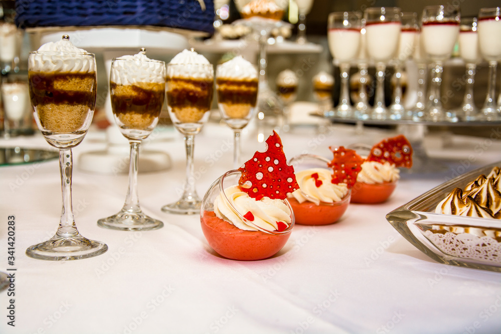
The real width of the glass bowl at (234, 235) is roughly 0.07 metres.
The breadth of the strawberry mousse dessert at (251, 206) is about 0.07 metres.
Given the strawberry mousse dessert at (251, 206) and the layered dessert in stemmed glass at (237, 96), the farther one from the lens is the layered dessert in stemmed glass.
